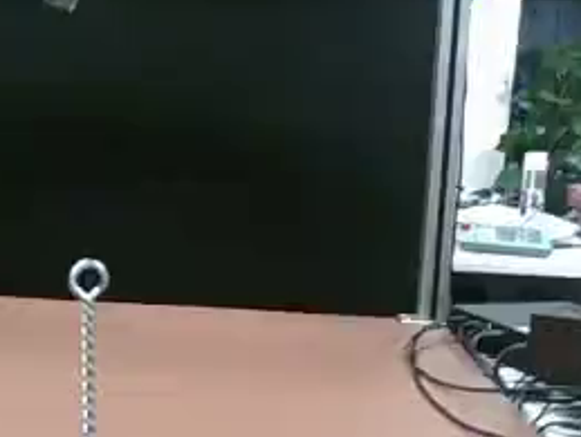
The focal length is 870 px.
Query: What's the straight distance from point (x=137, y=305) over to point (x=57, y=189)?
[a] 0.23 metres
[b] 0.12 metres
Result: [a]
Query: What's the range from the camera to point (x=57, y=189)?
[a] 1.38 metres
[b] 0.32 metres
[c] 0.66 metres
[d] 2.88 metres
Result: [a]
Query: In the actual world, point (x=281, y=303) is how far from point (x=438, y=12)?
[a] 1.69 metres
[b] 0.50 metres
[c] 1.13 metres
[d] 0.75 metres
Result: [b]
